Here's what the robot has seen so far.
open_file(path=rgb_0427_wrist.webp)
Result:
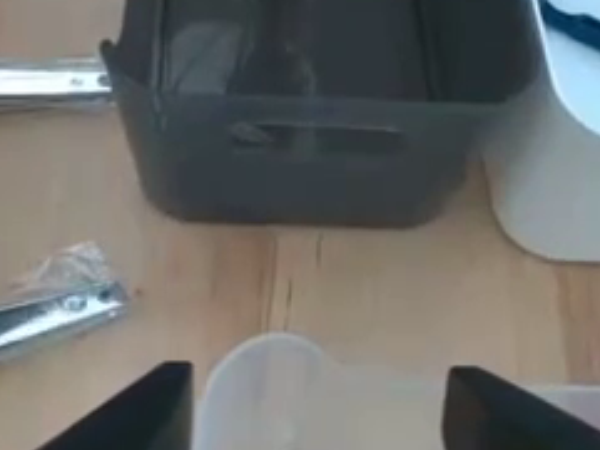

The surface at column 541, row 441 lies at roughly 8 centimeters from the camera.
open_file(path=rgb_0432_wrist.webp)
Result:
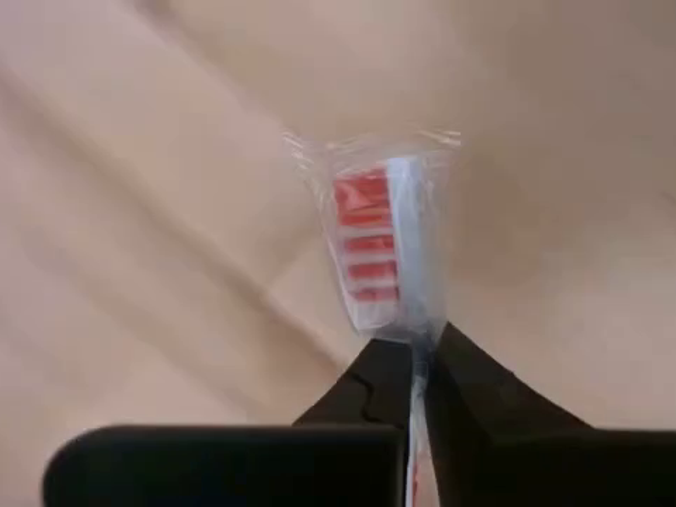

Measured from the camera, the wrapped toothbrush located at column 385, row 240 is 12 centimeters away.
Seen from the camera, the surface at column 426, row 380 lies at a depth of 9 centimeters.
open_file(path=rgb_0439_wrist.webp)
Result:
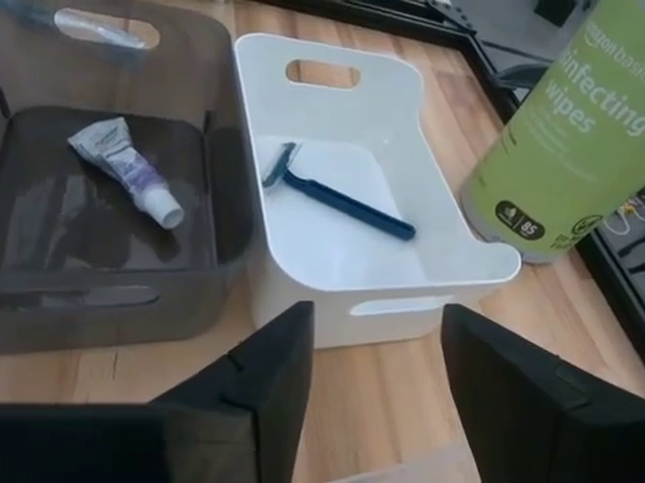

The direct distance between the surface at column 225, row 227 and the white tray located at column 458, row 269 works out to 14 centimeters.
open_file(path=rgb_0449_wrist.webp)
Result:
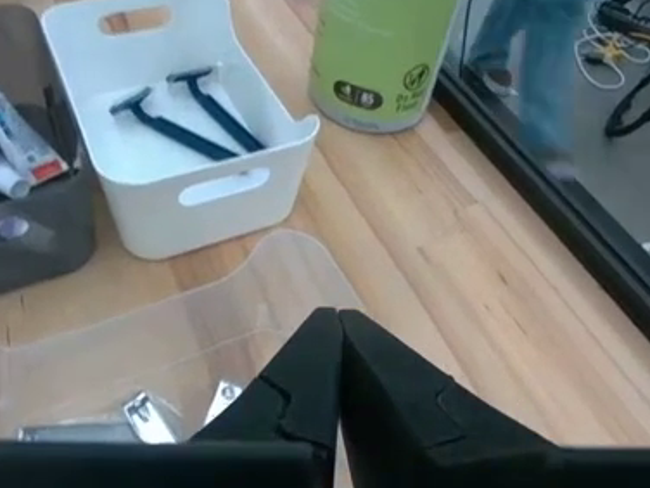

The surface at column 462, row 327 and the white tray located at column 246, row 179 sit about 17 centimeters from each other.
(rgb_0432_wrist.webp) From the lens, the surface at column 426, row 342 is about 9 centimeters away.
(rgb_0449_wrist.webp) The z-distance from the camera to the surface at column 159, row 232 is 34 centimeters.
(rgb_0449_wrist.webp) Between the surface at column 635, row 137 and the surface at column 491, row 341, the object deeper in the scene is the surface at column 635, row 137.
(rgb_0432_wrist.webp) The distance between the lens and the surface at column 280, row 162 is 14 centimeters.
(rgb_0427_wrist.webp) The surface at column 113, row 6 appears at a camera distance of 37 centimeters.
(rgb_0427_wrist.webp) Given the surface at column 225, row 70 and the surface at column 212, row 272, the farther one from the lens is the surface at column 225, row 70.
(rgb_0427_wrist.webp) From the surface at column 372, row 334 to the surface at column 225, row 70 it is 14 centimeters.
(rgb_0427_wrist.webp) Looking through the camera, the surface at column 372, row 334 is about 29 centimeters away.
